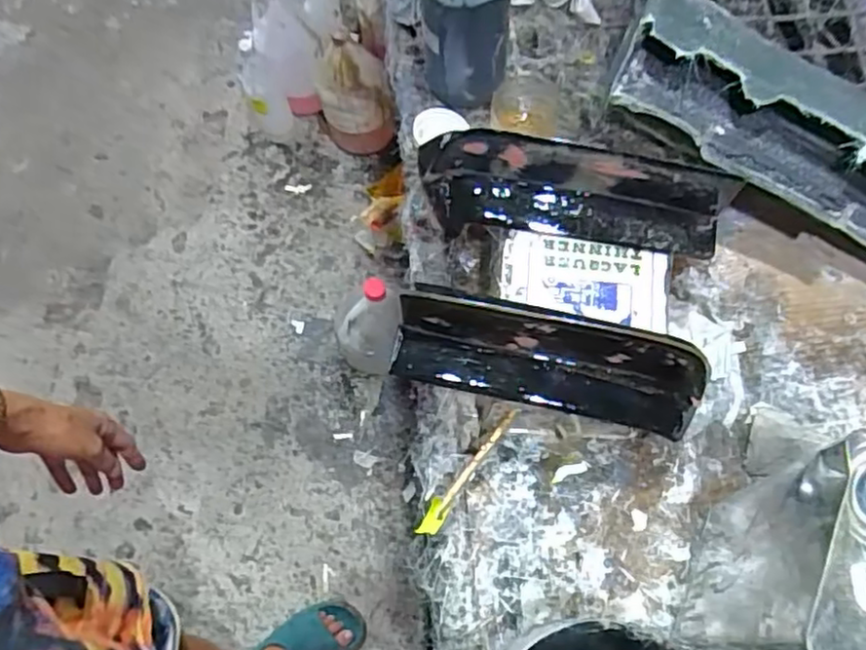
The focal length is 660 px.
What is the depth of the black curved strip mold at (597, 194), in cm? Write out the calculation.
Endpoints: (417, 161), (738, 190)
Real span ~ 28.3 cm
Apparent span = sqrt((738 - 417)**2 + (190 - 161)**2) = 322 px
Distance from the camera = focal length * real span / apparent span = 660 * 28.3 / 322 = 58.0 cm
